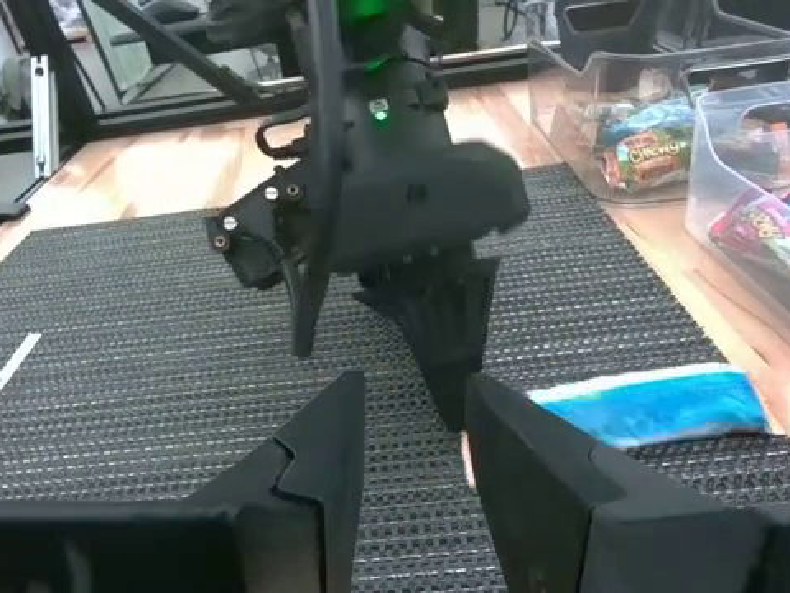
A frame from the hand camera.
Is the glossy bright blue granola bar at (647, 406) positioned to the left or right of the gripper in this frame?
right
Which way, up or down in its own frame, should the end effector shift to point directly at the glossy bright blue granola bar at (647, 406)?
Down.
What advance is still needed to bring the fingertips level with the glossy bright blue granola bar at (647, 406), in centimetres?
9.3 cm forward.
